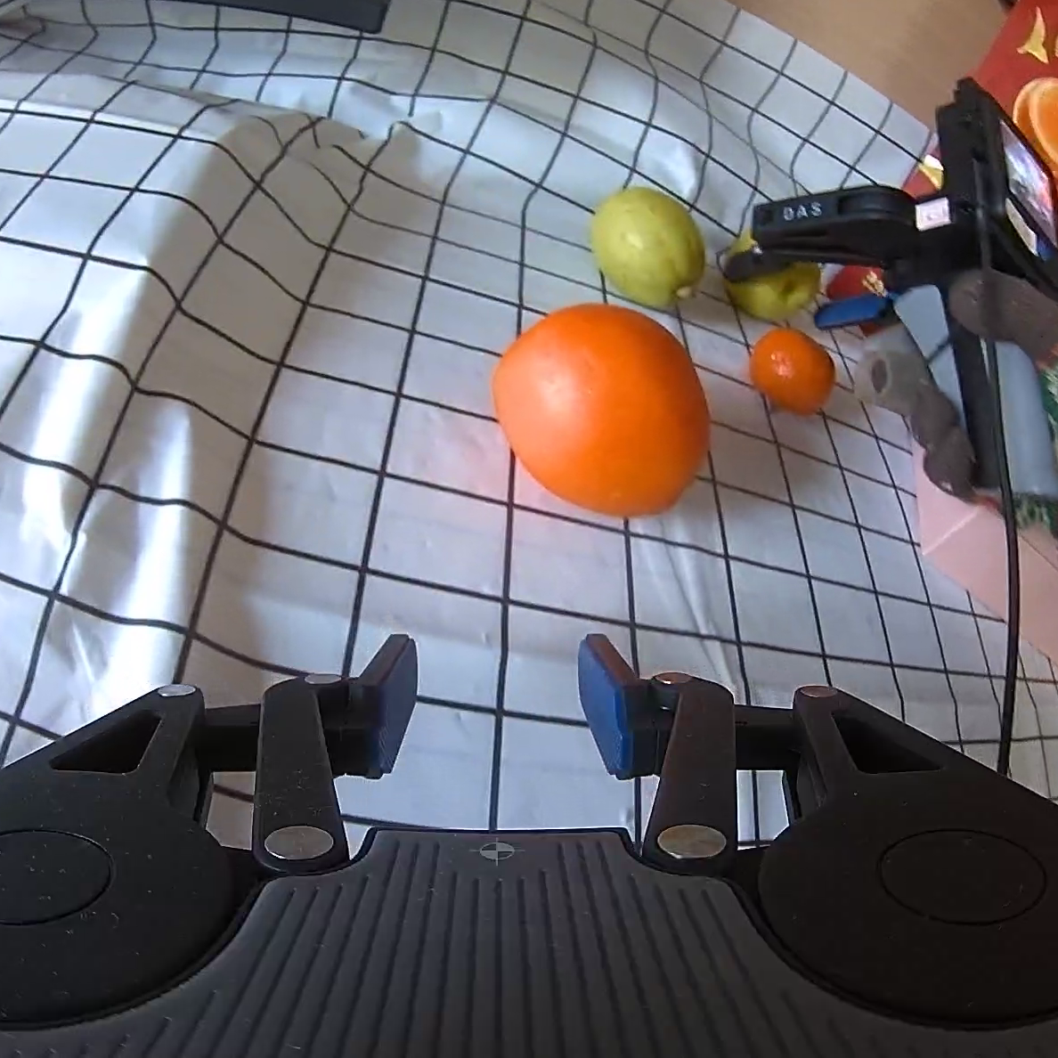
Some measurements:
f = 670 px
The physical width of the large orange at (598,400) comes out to 7.5cm.
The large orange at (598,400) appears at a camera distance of 20.4cm.
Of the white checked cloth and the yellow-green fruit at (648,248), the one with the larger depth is the yellow-green fruit.
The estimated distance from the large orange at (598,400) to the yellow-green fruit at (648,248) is 14.8cm.
